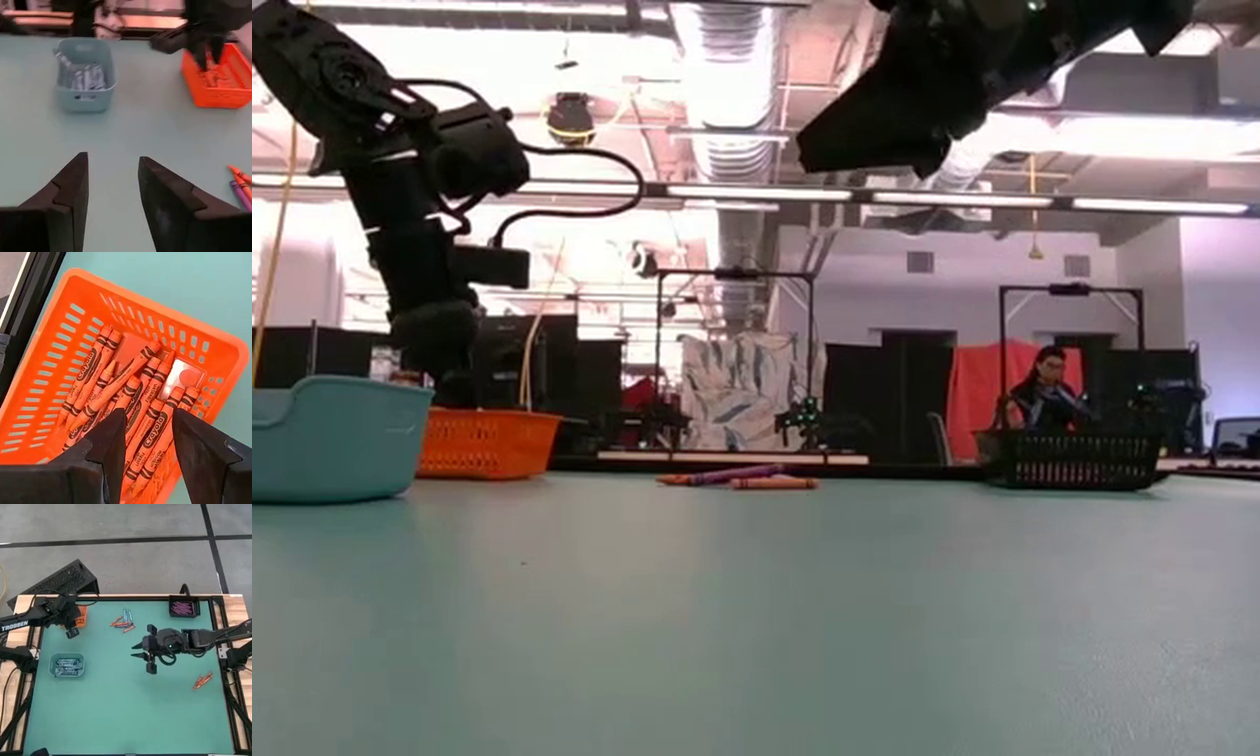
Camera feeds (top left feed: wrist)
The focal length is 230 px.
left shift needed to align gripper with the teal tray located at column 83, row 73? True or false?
True
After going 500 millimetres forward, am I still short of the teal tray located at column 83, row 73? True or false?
False
